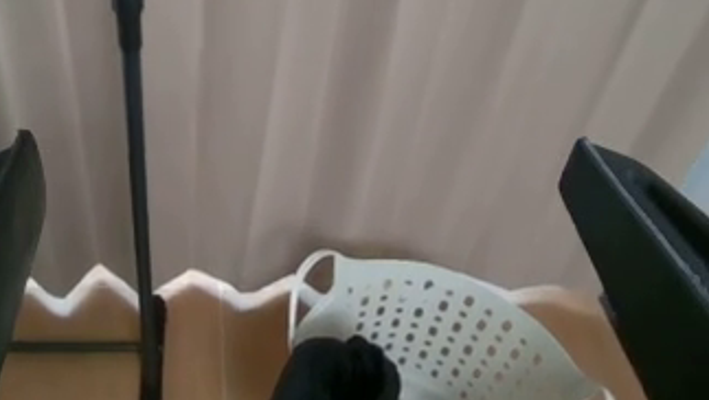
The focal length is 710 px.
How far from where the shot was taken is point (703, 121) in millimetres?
1295

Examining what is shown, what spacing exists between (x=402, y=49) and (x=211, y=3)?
29.0 centimetres

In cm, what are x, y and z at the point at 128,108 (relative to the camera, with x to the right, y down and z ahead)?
(-26.6, -10.8, 82.0)

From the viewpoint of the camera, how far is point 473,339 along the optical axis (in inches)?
49.19

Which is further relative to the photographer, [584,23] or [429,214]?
[429,214]

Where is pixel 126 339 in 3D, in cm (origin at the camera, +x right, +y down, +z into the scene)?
(-44.6, 27.3, 136.1)

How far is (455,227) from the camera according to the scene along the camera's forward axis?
4.740 feet

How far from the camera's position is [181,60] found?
1.089 metres

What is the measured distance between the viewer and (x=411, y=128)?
3.983 ft

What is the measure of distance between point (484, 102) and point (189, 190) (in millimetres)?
543

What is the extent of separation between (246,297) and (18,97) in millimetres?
649

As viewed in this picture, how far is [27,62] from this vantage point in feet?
3.274

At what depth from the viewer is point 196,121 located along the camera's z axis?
1.207 metres

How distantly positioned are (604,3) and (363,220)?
1.766ft

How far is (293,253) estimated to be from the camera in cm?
144.1

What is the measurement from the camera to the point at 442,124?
1223 millimetres

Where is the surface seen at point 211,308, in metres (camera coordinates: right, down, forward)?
(-0.294, 0.223, 1.454)

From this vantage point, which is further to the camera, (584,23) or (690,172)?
(690,172)

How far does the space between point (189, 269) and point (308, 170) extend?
382 millimetres

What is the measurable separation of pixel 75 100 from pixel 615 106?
0.892 metres
